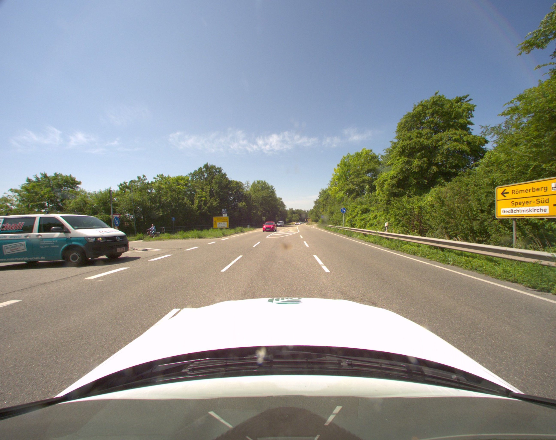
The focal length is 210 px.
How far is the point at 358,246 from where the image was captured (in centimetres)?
1171

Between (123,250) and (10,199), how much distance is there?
3475 cm

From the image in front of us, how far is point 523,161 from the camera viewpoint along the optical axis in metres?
7.25

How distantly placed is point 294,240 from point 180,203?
2843 cm

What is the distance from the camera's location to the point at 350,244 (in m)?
12.5

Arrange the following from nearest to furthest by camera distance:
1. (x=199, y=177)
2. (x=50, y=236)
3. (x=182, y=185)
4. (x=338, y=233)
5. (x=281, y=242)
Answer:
1. (x=50, y=236)
2. (x=281, y=242)
3. (x=338, y=233)
4. (x=182, y=185)
5. (x=199, y=177)

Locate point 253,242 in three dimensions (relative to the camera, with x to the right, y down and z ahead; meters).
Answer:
(-1.94, 1.63, 14.35)

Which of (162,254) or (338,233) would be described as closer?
(162,254)

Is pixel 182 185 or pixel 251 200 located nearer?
pixel 182 185

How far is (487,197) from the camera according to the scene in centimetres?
848

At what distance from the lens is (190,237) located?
773 inches

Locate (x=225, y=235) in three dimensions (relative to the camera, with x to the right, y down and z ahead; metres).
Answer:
(-5.74, 1.67, 21.28)

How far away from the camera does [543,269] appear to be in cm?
427

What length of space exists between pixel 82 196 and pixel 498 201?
41392 mm

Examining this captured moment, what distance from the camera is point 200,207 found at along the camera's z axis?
1608 inches

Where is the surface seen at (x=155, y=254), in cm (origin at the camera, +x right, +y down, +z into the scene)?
(-599, 167, 984)

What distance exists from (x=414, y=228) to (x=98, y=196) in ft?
128

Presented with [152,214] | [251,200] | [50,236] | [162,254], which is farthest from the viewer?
[251,200]

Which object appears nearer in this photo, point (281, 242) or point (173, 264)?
point (173, 264)

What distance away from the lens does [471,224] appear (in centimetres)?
924

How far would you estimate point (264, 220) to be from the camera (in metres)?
73.3

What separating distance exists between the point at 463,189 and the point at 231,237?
16836 mm

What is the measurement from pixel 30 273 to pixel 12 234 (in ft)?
7.37
